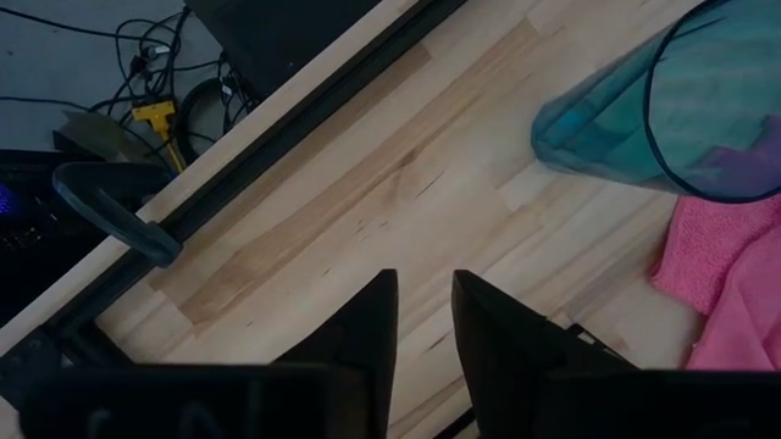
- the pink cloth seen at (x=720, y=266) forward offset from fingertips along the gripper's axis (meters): 0.205
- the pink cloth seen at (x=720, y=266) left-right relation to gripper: right
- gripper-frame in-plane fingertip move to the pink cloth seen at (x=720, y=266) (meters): right 0.268, down 0.092
